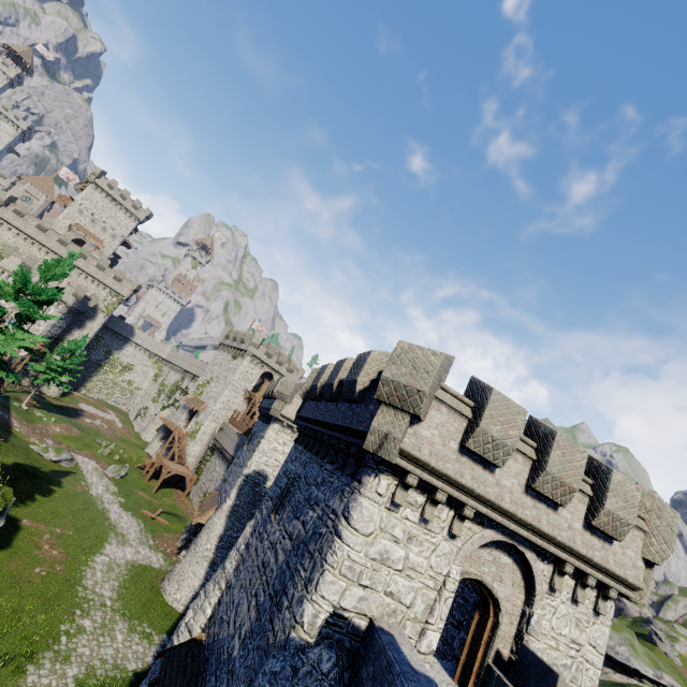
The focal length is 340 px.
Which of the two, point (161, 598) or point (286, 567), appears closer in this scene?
point (286, 567)

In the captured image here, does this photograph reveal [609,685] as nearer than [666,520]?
No

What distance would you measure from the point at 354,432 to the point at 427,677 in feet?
18.1

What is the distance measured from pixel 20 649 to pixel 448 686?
1832 cm

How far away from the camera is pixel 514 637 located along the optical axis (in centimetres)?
1004

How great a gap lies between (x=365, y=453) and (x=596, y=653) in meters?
9.59

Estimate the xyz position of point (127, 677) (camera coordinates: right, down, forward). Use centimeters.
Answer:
(-1032, 1596, 1639)

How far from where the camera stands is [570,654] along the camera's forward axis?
10.3 m

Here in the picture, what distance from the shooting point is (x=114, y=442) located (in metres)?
46.4

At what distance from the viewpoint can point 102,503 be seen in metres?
31.5

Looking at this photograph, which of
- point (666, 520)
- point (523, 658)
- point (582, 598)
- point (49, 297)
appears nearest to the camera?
point (523, 658)

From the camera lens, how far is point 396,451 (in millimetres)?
8781

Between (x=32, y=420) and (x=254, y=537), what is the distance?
4181 centimetres

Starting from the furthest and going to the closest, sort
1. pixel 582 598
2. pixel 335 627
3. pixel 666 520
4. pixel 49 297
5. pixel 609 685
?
pixel 609 685 > pixel 49 297 > pixel 666 520 > pixel 582 598 > pixel 335 627

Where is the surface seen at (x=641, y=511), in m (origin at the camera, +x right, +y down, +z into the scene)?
(10.09, 5.69, 11.63)

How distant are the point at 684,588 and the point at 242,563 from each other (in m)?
99.3

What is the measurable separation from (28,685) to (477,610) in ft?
59.1

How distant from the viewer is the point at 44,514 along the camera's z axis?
2534 centimetres

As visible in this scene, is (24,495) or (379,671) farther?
(24,495)

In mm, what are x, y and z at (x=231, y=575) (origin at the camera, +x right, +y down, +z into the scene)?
(-4817, 9979, 14750)

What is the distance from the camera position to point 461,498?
9.38 meters

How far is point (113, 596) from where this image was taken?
21062 mm

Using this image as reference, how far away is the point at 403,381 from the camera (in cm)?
914
